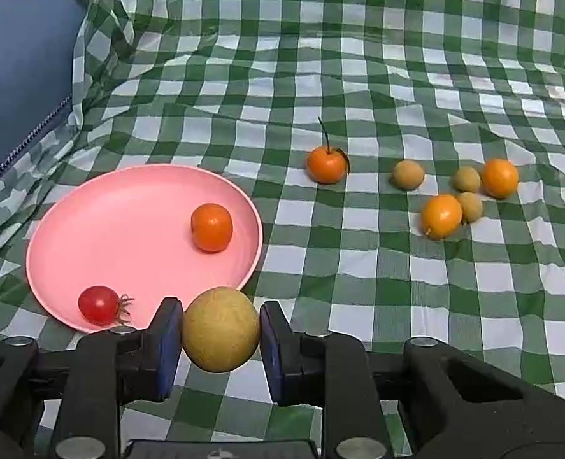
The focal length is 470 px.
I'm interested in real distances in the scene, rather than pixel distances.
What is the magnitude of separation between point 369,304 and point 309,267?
6.1 cm

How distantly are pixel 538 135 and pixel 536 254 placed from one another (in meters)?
0.20

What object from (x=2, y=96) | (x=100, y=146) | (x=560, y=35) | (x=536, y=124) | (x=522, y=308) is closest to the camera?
(x=522, y=308)

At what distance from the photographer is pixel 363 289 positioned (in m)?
0.37

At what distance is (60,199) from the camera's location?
0.40m

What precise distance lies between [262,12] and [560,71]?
468 millimetres

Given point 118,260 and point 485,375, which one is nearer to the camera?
point 485,375

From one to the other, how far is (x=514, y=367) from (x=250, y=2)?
58.9cm

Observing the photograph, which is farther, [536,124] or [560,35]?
[560,35]

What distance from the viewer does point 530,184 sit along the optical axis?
45.2 cm

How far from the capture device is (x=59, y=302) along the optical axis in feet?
1.11

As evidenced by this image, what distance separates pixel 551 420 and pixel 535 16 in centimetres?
73.2

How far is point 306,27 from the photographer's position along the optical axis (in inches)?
25.66

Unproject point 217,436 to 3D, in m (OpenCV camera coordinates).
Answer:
(-0.039, 0.134, 0.286)

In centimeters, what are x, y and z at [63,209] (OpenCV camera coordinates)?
(-19.8, -1.6, 40.1)

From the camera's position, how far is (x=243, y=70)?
24.32 inches

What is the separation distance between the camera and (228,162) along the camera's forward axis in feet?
1.61

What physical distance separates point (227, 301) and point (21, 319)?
0.28m

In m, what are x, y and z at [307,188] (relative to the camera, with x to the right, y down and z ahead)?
(0.024, -0.040, 0.463)

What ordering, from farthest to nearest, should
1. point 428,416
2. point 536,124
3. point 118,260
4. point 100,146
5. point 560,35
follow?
1. point 560,35
2. point 536,124
3. point 100,146
4. point 118,260
5. point 428,416

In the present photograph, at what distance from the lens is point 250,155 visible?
0.50 metres

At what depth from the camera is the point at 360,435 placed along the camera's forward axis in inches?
2.56

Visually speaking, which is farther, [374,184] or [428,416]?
[374,184]
